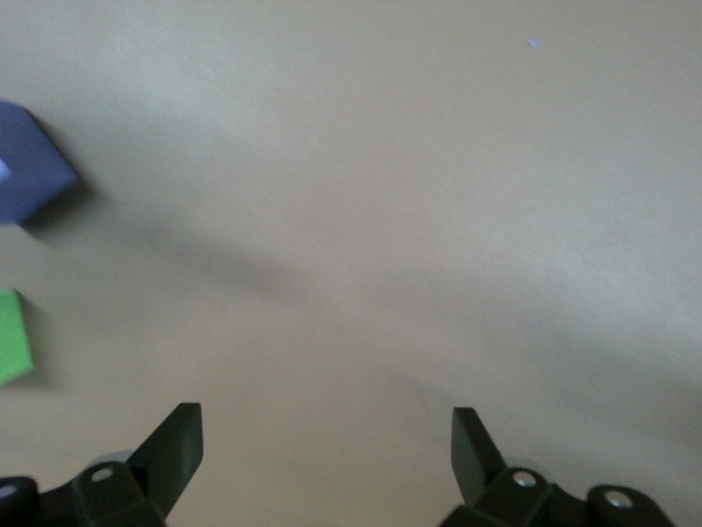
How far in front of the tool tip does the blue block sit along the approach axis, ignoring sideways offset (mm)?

104

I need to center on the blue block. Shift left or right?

left

